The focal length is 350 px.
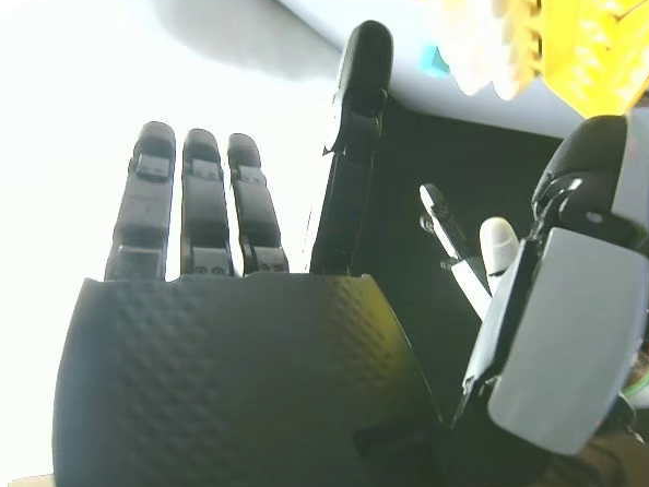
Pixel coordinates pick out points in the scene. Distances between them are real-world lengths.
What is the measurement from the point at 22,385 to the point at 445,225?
49.3 cm

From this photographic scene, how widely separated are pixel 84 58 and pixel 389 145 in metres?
0.552

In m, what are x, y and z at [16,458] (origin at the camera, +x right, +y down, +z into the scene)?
(-0.325, 0.227, 0.347)

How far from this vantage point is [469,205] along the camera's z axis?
0.693 metres

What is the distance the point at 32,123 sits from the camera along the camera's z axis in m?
0.310

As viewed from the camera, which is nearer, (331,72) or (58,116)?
(58,116)

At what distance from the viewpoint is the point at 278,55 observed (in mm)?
479

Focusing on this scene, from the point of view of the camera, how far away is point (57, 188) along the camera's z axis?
0.335 m

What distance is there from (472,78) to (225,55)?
0.295 metres

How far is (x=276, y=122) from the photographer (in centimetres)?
50.9

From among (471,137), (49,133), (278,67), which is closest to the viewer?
(49,133)

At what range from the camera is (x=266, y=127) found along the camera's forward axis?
497 millimetres

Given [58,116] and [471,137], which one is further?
[471,137]

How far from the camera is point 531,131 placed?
0.674m

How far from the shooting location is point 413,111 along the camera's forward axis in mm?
730

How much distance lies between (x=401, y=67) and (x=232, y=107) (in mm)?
273

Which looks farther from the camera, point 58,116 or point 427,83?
point 427,83

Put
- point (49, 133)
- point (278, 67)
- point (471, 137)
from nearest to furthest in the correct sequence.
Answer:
point (49, 133) < point (278, 67) < point (471, 137)

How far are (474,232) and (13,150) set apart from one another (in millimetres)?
703

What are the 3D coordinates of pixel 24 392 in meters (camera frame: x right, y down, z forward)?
(-0.311, 0.154, 0.345)

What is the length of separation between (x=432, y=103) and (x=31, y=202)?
63.3 centimetres

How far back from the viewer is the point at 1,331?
322 millimetres

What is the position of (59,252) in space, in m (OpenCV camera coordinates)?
(-0.269, 0.009, 0.346)
